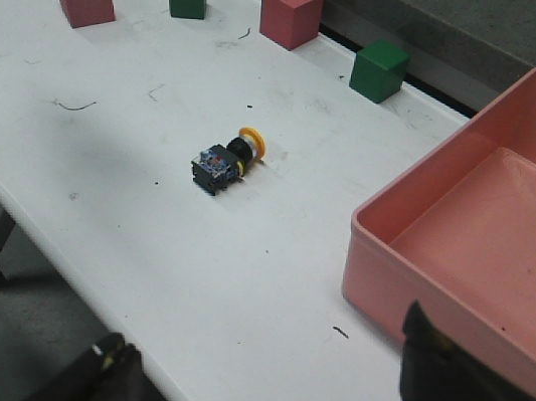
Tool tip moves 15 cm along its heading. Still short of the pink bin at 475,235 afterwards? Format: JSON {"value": true}
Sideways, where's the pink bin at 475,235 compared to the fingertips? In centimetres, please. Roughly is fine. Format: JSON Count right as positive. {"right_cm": 21}
